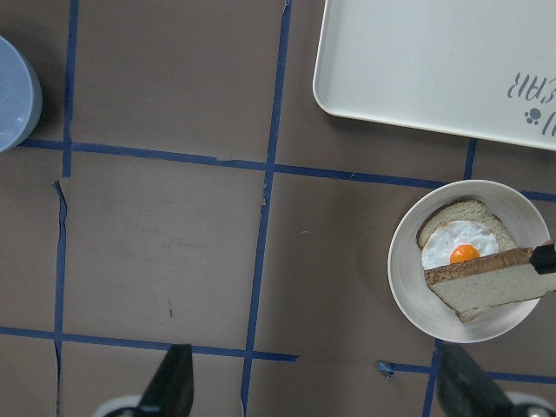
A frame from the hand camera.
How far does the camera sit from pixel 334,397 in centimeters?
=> 52.5 centimetres
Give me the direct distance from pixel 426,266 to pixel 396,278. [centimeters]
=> 3.8 centimetres
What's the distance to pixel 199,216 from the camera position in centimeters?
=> 49.1 centimetres
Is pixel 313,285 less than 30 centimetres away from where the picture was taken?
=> no
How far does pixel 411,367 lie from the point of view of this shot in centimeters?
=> 52.2 centimetres
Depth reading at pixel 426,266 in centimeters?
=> 48.0 centimetres
